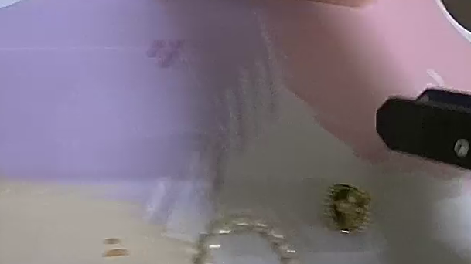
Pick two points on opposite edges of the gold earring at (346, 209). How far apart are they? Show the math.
True span ≈ 1.8 cm
Opposite edges: (343, 233), (350, 185)
Span in the image = √((350 − 343)² + (233 − 185)²) = 49 px
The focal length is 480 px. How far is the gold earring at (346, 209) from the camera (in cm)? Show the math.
Distance = focal length × true span / span in the image = 480 × 1.8 / 49 = 17.6 cm
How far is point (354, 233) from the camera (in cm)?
17.1
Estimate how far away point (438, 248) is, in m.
0.177
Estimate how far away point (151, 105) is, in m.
0.170
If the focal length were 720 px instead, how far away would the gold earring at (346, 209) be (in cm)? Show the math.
Distance = focal length × true span / span in the image = 720 × 1.8 / 49 = 26.4 cm
